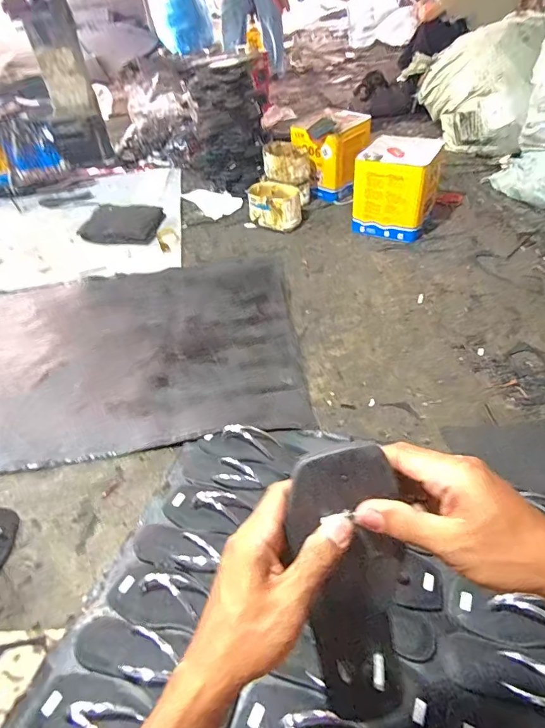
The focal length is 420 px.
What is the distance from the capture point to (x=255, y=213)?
1515 millimetres

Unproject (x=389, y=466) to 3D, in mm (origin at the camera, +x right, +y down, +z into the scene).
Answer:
(84, 74, 303)

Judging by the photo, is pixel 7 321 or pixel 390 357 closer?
pixel 390 357

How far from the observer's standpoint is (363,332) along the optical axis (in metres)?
1.123

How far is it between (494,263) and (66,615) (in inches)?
53.34

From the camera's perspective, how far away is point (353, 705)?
31.6cm

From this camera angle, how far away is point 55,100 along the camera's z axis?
72.39 inches

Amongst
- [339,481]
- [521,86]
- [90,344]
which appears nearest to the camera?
[339,481]

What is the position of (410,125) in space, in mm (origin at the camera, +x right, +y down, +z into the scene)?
(703, -1211, 2146)

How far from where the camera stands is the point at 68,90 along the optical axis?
1814 mm

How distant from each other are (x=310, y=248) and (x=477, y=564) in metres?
1.275

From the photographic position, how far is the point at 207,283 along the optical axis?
130.2 centimetres

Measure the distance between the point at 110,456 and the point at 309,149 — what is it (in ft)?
4.218

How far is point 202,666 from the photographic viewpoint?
0.262 meters

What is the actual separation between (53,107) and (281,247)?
129.8 centimetres

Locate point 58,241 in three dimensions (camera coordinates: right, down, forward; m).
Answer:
(-0.776, -0.443, 1.529)

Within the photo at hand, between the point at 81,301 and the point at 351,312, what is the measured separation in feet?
2.672

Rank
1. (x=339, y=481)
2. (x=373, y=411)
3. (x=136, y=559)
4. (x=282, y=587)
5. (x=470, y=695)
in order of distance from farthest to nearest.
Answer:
(x=373, y=411)
(x=136, y=559)
(x=470, y=695)
(x=339, y=481)
(x=282, y=587)

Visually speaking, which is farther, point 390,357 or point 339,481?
point 390,357

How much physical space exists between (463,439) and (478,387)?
0.668 ft

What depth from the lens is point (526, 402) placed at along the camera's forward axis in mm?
945

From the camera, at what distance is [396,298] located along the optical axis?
1.216 meters

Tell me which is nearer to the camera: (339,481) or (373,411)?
(339,481)
